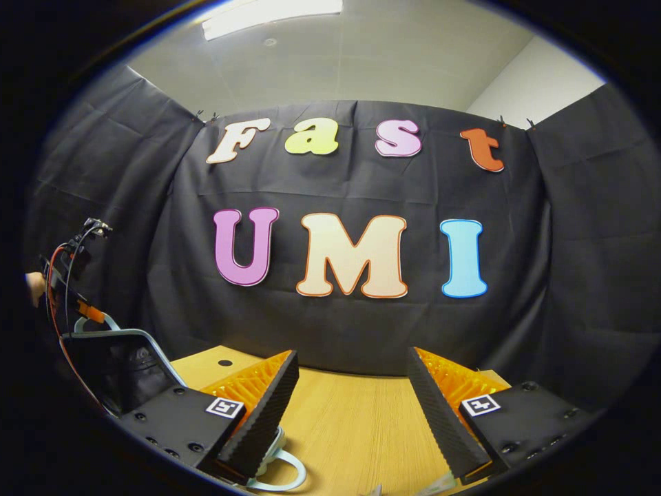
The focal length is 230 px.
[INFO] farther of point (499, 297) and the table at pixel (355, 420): point (499, 297)
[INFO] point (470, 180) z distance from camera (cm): 71
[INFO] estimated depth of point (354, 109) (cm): 84
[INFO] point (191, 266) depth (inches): 31
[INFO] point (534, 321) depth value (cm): 57
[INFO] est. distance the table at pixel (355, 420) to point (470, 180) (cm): 101
